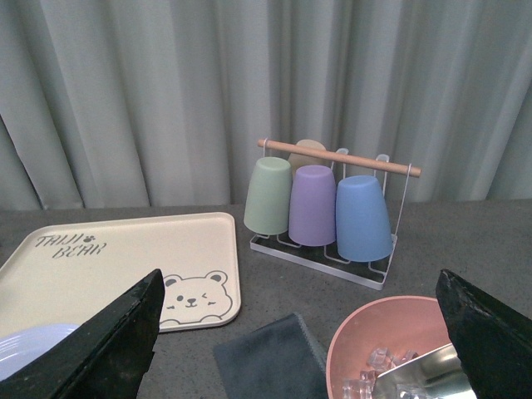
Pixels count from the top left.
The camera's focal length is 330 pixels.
Does the plate at pixel column 21, row 347 appear somewhere other than left of the photo's centre?
no

Suppose two copies of the pink bowl at pixel column 400, row 324 slid sideways at the same speed in opposite directions. Which way, left or right, is the one that exits the photo first going?
right

If the two vertical halves of the frame changed places, would the part of the plate at pixel column 21, row 347 be found to the left of the centre line?
no

Which vertical line of a 3x3 composition grid lies closer to the pink bowl at pixel column 400, row 324: right or left?
right

